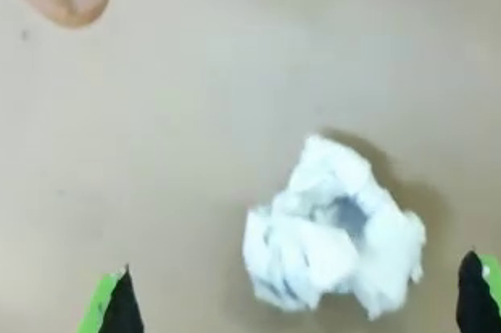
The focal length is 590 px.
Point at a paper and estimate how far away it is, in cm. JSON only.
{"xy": [332, 234], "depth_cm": 15.0}
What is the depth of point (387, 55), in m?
0.180
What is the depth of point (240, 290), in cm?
20.2
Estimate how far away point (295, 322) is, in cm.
19.9
